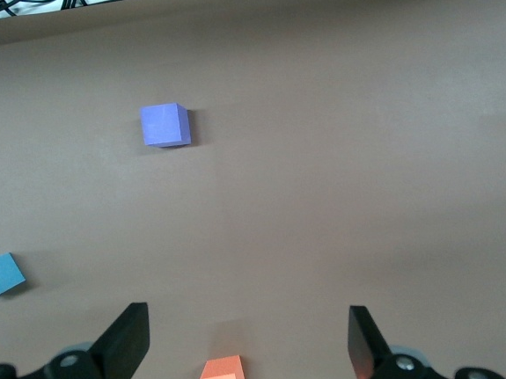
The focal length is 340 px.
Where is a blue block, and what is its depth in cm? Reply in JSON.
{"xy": [165, 122], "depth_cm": 53.3}
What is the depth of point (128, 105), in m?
0.592
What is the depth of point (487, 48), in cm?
58.1
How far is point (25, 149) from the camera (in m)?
0.598
